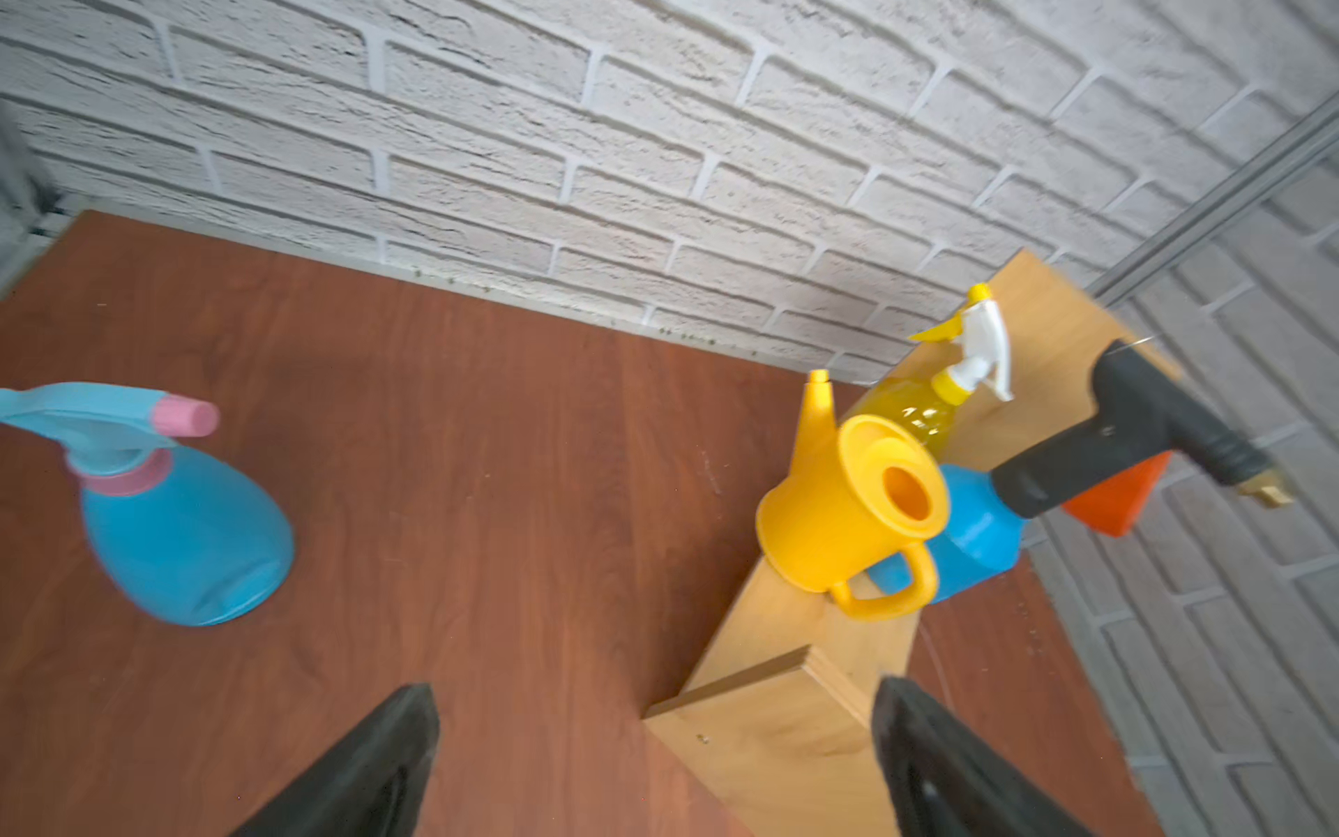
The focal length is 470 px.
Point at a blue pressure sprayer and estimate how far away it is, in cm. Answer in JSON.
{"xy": [188, 530], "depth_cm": 25.2}
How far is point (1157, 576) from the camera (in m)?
0.570
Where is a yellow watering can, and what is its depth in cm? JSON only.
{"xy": [858, 507], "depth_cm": 32.4}
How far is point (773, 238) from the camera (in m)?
0.566
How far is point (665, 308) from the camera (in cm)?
63.7
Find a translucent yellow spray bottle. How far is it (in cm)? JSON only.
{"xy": [918, 405], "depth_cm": 42.5}
